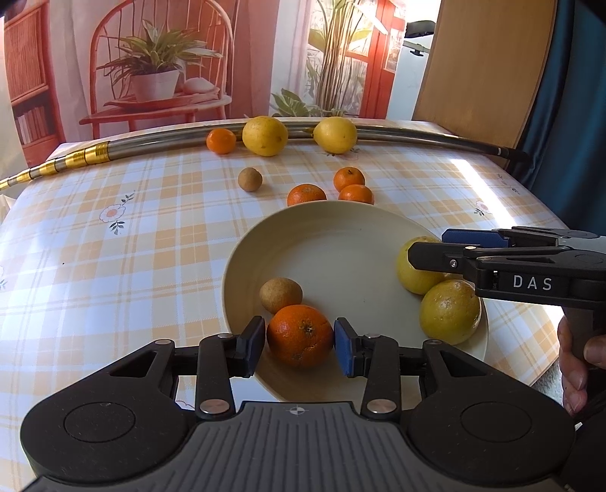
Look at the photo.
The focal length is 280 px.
- Along the optical axis, what's the offset from the spot at (473,258) to the small brown fruit at (280,295) (centimeters)?
- about 3.6 centimeters
- Along the optical axis, what's the offset from the lemon at (417,273) to the cream plate at (341,250) (centimeters)?
- about 4.5 centimeters
- Along the optical axis, what's the offset from the spot at (332,262) to the spot at (302,84) (centimeters)?
- about 48.0 centimeters
- Along the optical axis, what's the offset from the spot at (438,368) to the small orange at (221,140) (centimeters)?
- about 26.9 centimeters
- Along the optical axis, what's the offset from the spot at (288,332) to the metal pole at (151,145) (centimeters)?
- about 20.6 centimeters
